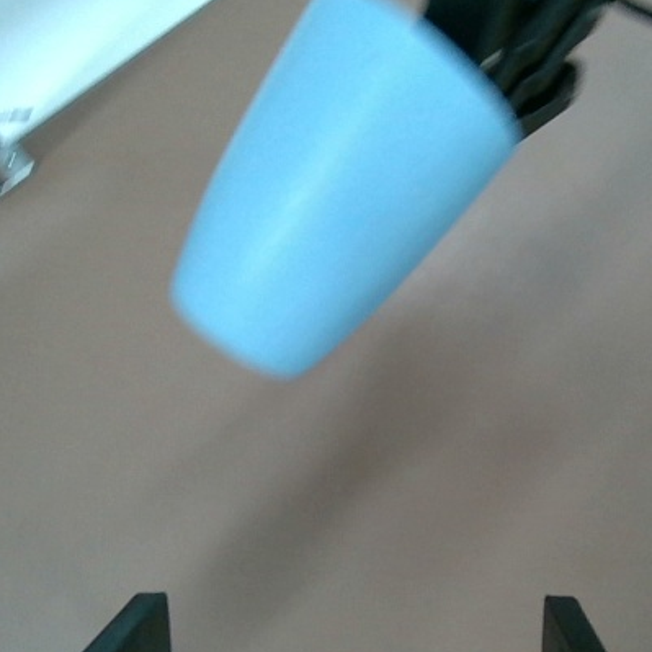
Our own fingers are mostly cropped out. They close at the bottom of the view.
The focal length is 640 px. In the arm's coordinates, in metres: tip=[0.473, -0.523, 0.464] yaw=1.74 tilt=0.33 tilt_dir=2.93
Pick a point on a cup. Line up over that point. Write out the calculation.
Cup: at (334, 182)
Where the gripper would land: (328, 559)
Gap right in the image ≈ -0.004 m
Gap up in the image ≈ 0.185 m
Image right, in the arm's axes = (cos(yaw), sin(yaw)) = (cos(1.74), sin(1.74)) = (-0.168, 0.986)
Image up, in the arm's axes = (-sin(yaw), cos(yaw)) = (-0.986, -0.168)
Move = gap right × image right + gap up × image up = -0.004 × (-0.168, 0.986) + 0.185 × (-0.986, -0.168) = (-0.182, -0.035) m
Goal = tip + move = (0.473, -0.523) + (-0.182, -0.035) = (0.291, -0.558) m
Distance to move = √((-0.182)² + (-0.035)²) = 0.185 m
Lined up before the move (within 0.02 m)? 0.185 ≥ 0.02, so no
